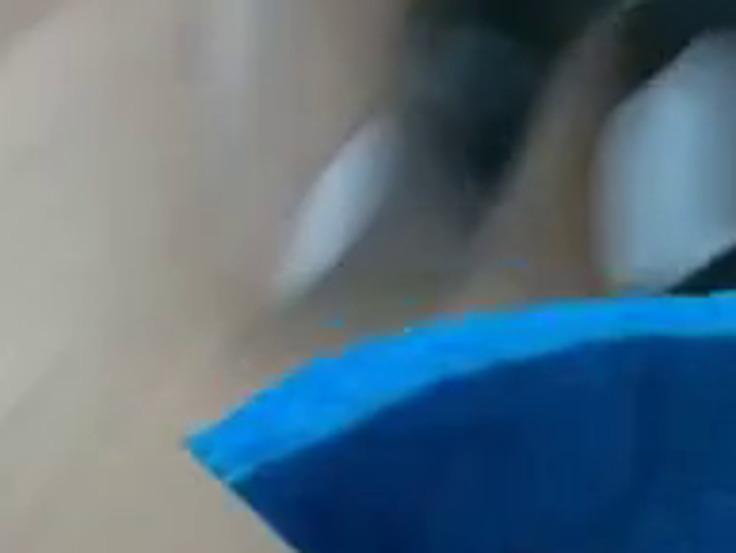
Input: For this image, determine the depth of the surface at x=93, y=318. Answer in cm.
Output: Roughly 22.5 centimetres.
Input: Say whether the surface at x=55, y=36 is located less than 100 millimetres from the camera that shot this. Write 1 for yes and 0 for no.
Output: 0
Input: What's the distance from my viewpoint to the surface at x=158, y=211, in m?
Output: Roughly 0.235 metres from the viewpoint.
